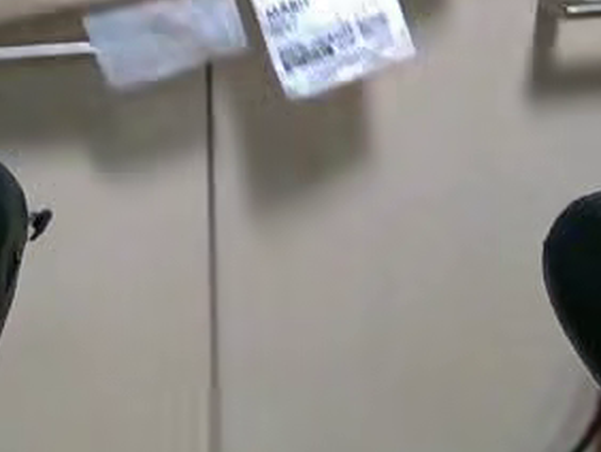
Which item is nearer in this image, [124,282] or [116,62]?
[116,62]

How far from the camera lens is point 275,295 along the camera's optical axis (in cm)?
55.6

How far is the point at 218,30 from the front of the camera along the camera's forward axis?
1.360 ft

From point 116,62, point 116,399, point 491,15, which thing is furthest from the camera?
point 116,399

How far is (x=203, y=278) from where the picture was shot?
0.535 meters

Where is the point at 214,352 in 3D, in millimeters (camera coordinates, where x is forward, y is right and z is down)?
(572, -58, 82)

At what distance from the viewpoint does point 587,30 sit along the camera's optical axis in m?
0.504

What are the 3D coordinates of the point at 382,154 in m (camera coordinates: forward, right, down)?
(0.516, 0.048, -0.043)

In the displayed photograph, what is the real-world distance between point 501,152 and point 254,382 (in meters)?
0.223

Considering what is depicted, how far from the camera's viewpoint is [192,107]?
18.41 inches

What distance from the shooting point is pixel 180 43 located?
413mm

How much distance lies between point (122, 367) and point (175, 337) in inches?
1.59

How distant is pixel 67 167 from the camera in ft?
1.535

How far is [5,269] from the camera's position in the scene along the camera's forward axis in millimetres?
96

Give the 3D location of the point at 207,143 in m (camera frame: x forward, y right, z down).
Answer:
(0.485, -0.053, -0.047)

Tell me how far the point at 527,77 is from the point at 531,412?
27.8cm

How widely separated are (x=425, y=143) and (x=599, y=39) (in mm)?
117

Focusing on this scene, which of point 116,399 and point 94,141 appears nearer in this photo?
point 94,141

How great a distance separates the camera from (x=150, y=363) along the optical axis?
0.563 meters

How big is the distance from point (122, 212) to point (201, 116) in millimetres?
75

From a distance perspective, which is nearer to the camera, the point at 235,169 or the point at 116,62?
the point at 116,62

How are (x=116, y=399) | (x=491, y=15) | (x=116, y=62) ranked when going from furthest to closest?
(x=116, y=399) → (x=491, y=15) → (x=116, y=62)

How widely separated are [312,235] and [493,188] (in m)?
0.117
